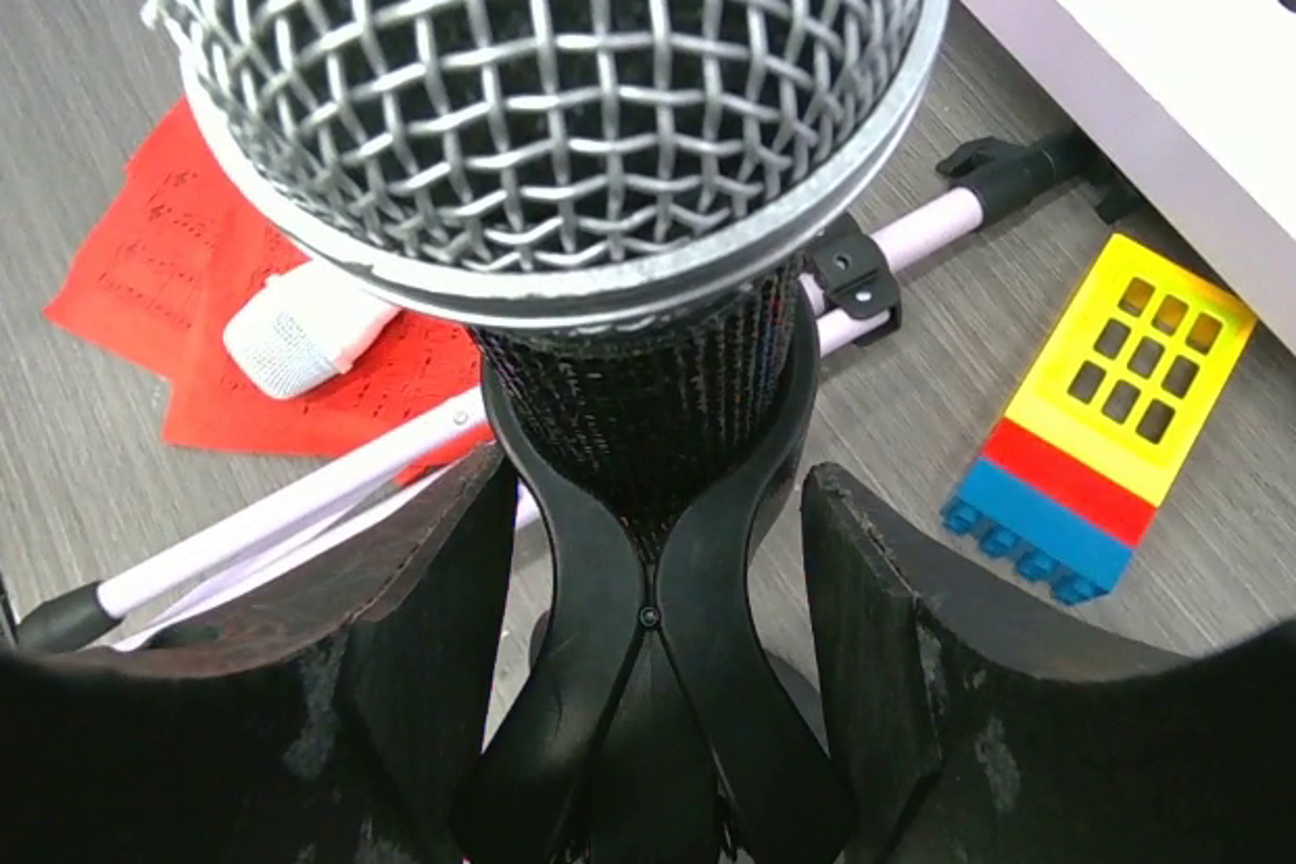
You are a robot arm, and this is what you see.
What's the range from the camera to the yellow block located at (1134, 364)?
(a) 45.3 inches
(b) 7.5 inches
(c) 24.9 inches
(d) 13.7 inches
Answer:
(d)
What gripper opening do I need for the yellow block located at (1134, 364)?
(a) 1.4 inches
(b) 2.5 inches
Answer:
(b)
Estimate the distance from the camera to the round-based mic holder located at (654, 754).
(a) 4.5 inches
(b) 8.7 inches
Answer:
(a)
